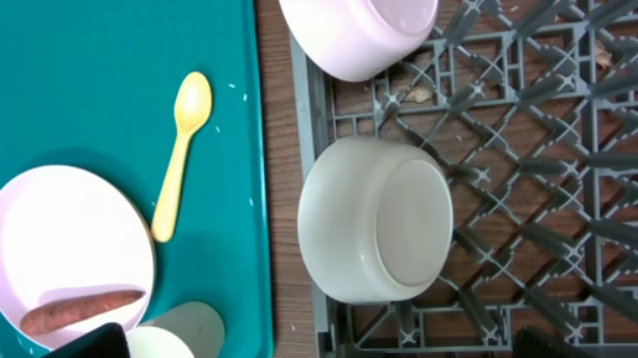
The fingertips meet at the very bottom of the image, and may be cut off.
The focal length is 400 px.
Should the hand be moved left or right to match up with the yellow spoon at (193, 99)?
left
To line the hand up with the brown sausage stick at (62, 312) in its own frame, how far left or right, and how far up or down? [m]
left 0.249 meters / down 0.189 meters
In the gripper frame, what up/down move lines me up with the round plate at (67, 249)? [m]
down 0.142 meters
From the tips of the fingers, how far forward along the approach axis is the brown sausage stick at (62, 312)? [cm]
23.1 centimeters
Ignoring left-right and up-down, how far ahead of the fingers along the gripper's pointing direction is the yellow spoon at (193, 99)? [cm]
28.7 centimeters
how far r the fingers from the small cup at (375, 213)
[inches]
5.4 inches
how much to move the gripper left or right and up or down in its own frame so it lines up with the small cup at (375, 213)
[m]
right 0.031 meters / down 0.031 meters
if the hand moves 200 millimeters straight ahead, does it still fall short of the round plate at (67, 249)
yes
